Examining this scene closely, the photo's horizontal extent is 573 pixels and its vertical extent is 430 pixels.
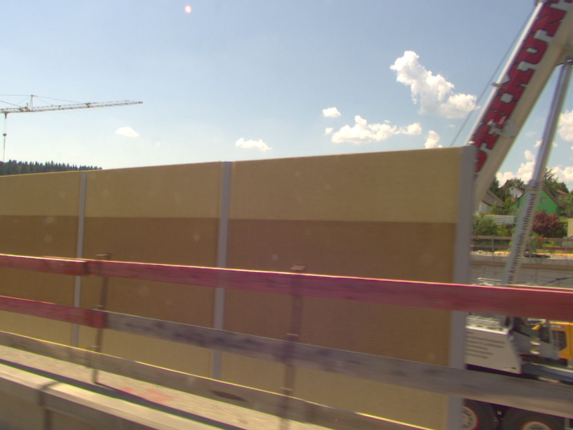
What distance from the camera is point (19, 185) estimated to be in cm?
1423

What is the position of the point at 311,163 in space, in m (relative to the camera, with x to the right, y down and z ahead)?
(0.50, -0.99, 9.28)

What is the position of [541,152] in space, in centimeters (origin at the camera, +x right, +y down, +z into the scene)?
(665, -157, 1248)

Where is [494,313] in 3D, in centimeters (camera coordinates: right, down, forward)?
(580, 264, 1329)

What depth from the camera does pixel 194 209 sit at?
10.7m

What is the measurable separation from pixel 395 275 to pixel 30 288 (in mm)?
11268

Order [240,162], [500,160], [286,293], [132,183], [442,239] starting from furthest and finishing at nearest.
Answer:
1. [500,160]
2. [132,183]
3. [240,162]
4. [286,293]
5. [442,239]

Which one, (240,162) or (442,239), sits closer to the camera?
(442,239)

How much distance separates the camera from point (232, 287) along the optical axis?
10.1 meters

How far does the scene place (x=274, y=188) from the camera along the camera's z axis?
9704mm

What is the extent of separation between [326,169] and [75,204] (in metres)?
7.79

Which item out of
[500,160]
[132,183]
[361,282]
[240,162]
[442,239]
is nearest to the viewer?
[442,239]

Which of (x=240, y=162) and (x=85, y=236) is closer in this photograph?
(x=240, y=162)

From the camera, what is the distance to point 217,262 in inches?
408

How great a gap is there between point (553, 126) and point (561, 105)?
22.4 inches

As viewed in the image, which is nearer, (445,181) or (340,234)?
(445,181)

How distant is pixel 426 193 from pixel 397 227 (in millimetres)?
765

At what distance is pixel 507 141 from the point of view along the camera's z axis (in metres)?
12.5

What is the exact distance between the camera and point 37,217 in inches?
540

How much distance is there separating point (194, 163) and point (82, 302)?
5.31 meters

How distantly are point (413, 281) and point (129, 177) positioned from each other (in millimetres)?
7577

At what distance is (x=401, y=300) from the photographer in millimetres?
8308

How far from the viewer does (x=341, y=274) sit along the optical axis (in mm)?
8882
